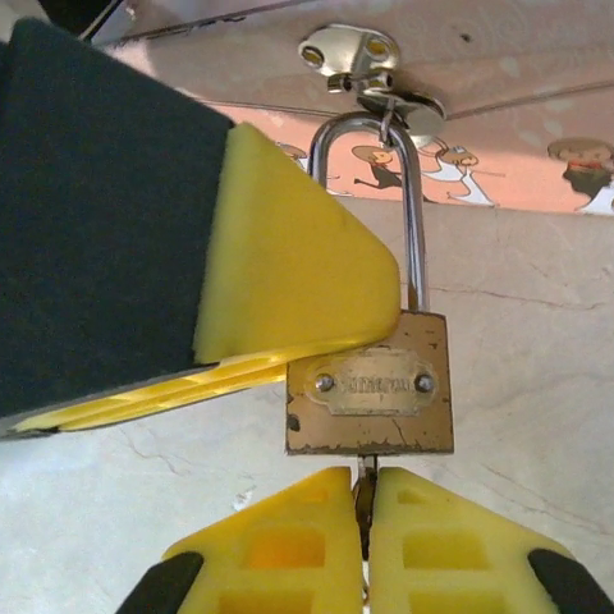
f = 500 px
Which side edge, left or right, could the pink tin @ <594, 88> reach with the shorter sideways trip?
a: left
b: right
b
To get the pink tin @ <594, 88> centred in the shot as soon as possible, should the camera turn right or left?
a: left
b: right
b
If the image is read out row by row starting from the top, is the key @ <363, 482> reached after the padlock @ <371, 383>?
a: no
b: yes
b
